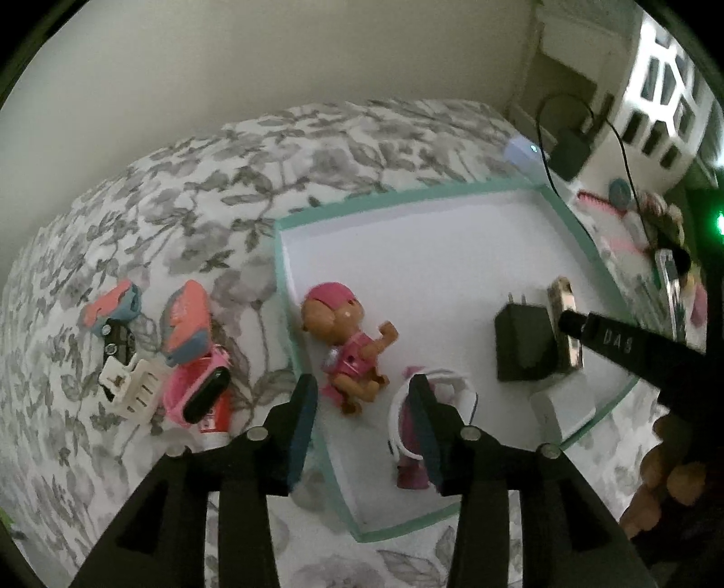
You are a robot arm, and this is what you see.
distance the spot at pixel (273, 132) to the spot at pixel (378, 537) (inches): 17
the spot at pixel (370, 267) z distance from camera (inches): 8
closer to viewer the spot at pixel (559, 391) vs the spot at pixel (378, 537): spot at pixel (378, 537)
